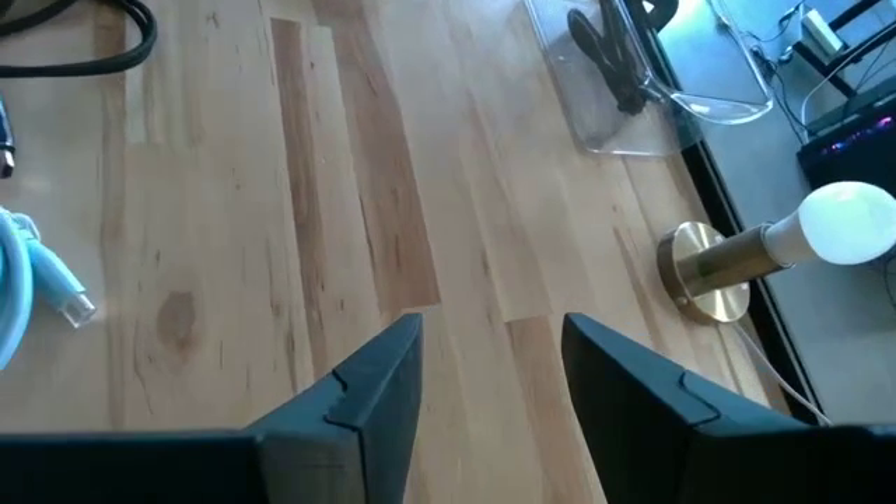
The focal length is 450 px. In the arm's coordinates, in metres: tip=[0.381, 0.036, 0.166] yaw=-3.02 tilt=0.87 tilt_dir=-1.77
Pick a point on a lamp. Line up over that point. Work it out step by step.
Lamp: pixel (837, 230)
Where the gripper would land: (364, 413)
Offset right in the picture ≈ 0.295 m
Offset up in the picture ≈ 0.120 m
Picture right, in the arm's axes = (cos(yaw), sin(yaw)) = (cos(-3.02), sin(-3.02)) = (-0.993, -0.121)
Picture up, in the arm's axes = (-sin(yaw), cos(yaw)) = (0.121, -0.993)
Move = offset right × picture right + offset up × picture up = 0.295 × (-0.993, -0.121) + 0.120 × (0.121, -0.993) = (-0.278, -0.155) m
Goal = tip + move = (0.381, 0.036) + (-0.278, -0.155) = (0.103, -0.119) m
Distance to move = √((-0.278)² + (-0.155)²) = 0.318 m
Lined up before moving (within 0.02 m)? 0.318 ≥ 0.02, so no
